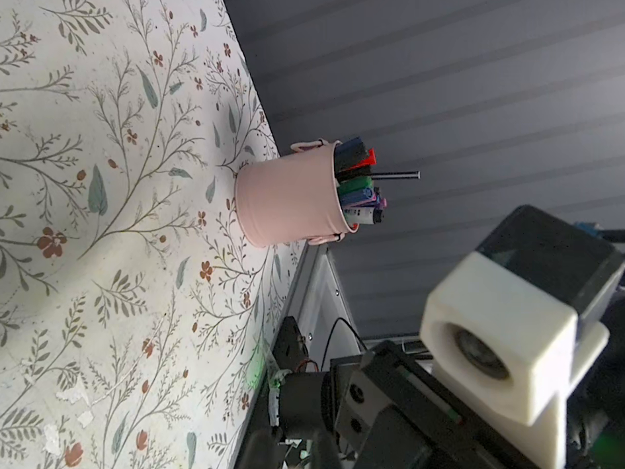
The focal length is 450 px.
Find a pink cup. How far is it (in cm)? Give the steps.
Location: (286, 190)
Opposite edges: (283, 157), (301, 239)
Size in pixels = sqrt((301 - 283)^2 + (239 - 157)^2) = 84 px
Actual size: about 8.4 cm
Distance = focal length * actual size / size in pixels = 450 * 8.4 / 84 = 45.0 cm
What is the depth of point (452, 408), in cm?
16.7
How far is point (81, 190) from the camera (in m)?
0.29
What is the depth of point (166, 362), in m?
0.34
